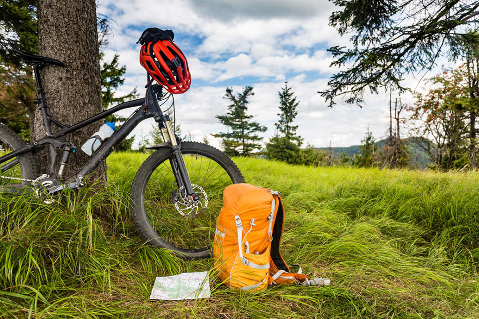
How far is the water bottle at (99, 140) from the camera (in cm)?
211.7
